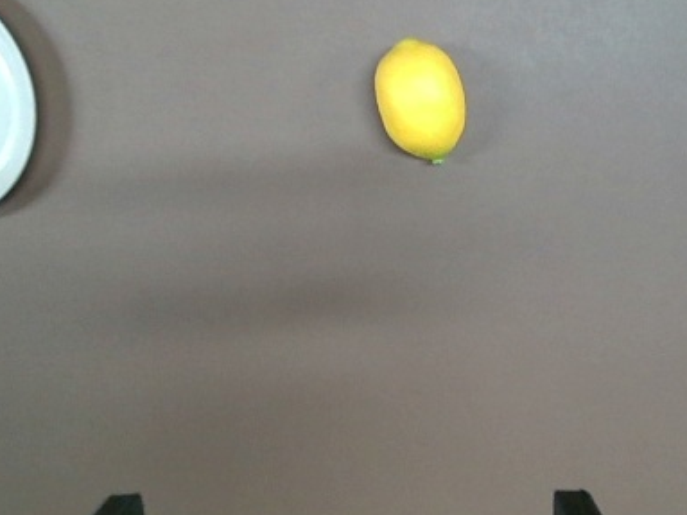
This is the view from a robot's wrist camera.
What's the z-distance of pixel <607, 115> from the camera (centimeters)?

50.9 cm

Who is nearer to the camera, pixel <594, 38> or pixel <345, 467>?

pixel <594, 38>

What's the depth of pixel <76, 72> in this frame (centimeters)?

55.8 cm

